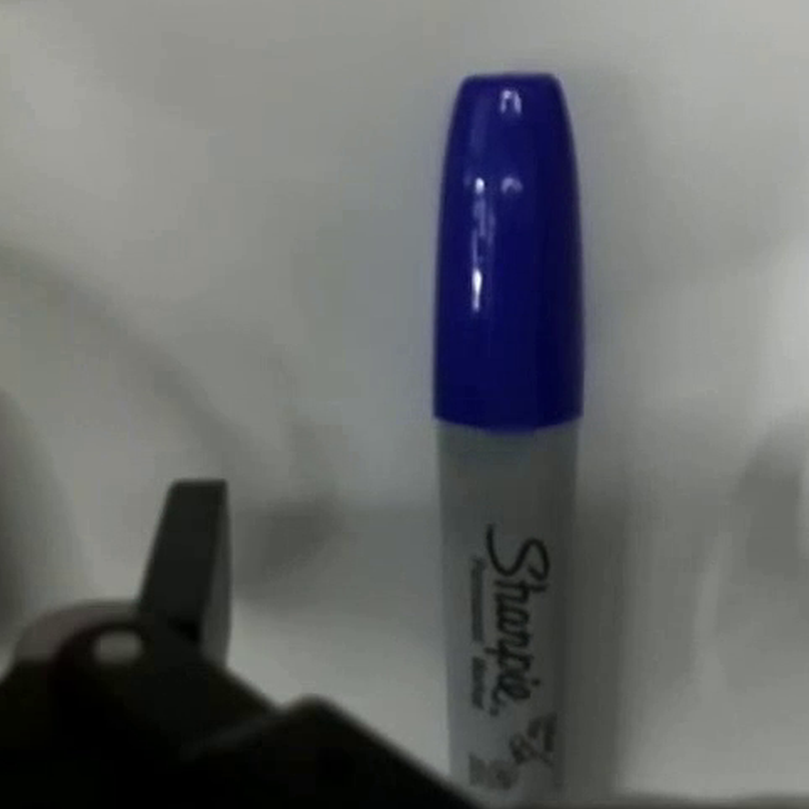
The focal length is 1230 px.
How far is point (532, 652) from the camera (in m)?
0.180
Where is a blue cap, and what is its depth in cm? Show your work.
Position in the image: (512, 235)
Endpoints: (508, 74), (508, 430)
Size in pixels = 430 - 74 = 356 px
Physical size ≈ 4.7 cm
Distance = focal length · physical size / size in pixels = 1230 · 4.7 / 356 = 16.2 cm
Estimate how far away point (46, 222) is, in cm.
18.2
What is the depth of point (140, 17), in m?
0.174
